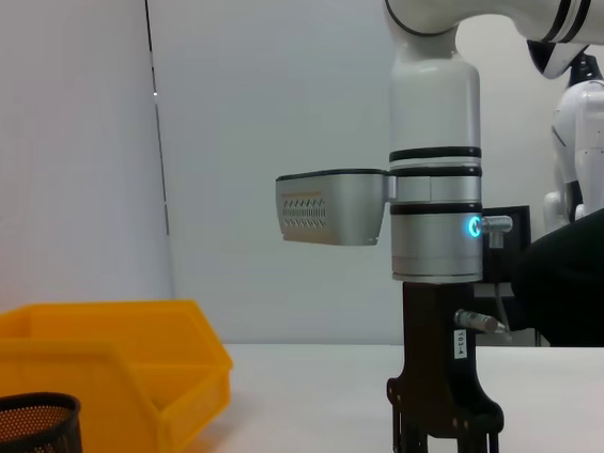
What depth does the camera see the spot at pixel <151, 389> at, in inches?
23.3 inches
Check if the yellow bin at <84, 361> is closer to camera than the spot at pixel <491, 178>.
yes
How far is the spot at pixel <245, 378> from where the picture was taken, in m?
0.743 meters
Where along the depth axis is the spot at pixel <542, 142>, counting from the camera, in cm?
269.4 centimeters
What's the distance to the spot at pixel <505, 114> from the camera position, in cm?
271.7 centimeters
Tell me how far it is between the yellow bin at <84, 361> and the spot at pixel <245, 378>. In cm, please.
29.0 centimeters
